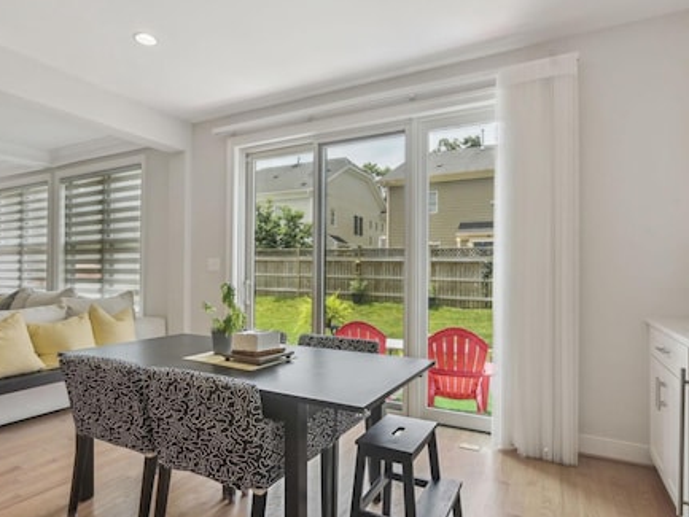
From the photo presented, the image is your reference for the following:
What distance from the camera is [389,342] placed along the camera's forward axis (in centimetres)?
346

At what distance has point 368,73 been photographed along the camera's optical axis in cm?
335

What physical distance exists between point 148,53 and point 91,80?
0.77 metres

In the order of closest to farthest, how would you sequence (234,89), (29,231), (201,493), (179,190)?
(201,493)
(234,89)
(179,190)
(29,231)

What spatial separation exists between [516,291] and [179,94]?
3159 millimetres

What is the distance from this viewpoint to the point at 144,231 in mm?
4592

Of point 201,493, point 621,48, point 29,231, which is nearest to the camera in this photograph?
point 201,493

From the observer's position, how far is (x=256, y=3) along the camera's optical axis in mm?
2492

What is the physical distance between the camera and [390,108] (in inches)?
134

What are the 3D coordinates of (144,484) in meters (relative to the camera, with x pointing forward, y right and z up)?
(1.69, -0.81, -0.92)

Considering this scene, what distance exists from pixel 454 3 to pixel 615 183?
4.70 ft

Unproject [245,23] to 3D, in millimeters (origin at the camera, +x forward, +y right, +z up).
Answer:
(2688, -611, 1447)

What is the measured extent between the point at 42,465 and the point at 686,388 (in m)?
3.38

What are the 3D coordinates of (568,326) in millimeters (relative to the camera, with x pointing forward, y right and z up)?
(2643, 1359, -420)

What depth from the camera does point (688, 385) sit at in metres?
1.80

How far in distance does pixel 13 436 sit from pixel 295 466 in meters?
2.63

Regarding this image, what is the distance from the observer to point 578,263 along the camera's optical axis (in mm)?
2677

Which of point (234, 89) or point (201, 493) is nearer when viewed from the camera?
point (201, 493)

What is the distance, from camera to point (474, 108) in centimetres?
317

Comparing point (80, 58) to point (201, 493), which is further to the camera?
point (80, 58)

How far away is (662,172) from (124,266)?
4.90m

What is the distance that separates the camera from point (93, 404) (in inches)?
70.7

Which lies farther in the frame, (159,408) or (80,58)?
(80,58)
